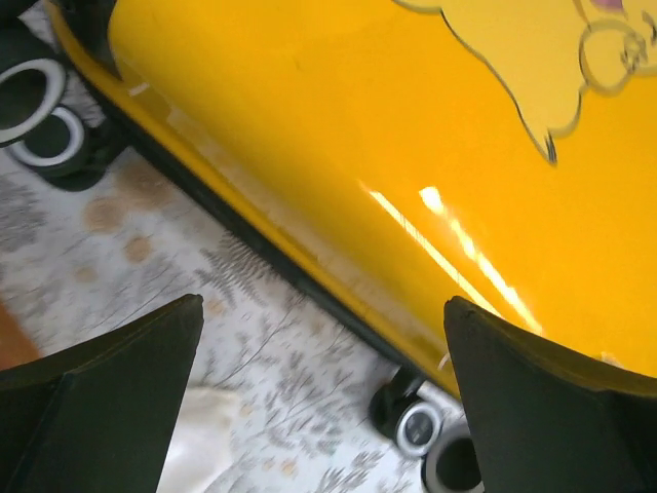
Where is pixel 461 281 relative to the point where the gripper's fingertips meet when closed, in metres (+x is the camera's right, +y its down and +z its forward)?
(0.057, -0.007, 0.013)

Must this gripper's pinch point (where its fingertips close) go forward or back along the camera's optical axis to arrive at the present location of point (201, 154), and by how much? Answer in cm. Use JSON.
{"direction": "forward", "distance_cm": 4.9}

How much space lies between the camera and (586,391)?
67mm

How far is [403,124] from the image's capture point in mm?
159

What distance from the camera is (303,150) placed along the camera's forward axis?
0.487 feet

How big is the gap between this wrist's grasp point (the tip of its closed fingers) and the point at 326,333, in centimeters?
24.1

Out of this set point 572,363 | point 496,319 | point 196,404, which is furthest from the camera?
point 196,404

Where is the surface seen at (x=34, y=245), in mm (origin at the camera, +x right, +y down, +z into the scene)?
(-236, -5, 313)

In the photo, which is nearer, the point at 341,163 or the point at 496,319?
the point at 496,319

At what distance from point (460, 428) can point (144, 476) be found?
0.371 metres

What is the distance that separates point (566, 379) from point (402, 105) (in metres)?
0.120

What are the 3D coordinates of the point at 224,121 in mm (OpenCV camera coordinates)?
(-41, -50, 151)

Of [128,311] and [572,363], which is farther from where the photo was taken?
[128,311]

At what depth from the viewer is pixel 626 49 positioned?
0.204 metres

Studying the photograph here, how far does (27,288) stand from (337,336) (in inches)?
10.31

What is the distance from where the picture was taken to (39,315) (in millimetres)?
311

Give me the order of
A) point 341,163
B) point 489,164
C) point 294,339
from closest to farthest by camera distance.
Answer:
point 341,163 < point 489,164 < point 294,339

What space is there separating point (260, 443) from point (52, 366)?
0.313 m

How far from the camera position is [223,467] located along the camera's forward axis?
296 mm

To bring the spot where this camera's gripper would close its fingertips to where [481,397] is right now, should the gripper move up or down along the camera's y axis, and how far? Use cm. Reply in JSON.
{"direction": "down", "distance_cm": 2.3}

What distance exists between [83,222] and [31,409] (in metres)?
0.307

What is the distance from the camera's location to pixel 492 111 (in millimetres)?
174

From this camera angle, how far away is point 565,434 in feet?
0.241

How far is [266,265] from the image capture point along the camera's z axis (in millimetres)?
367

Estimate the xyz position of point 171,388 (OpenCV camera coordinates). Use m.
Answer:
(-0.049, 0.042, 0.122)

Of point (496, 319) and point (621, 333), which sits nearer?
point (496, 319)

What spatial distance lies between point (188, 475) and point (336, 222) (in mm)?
240
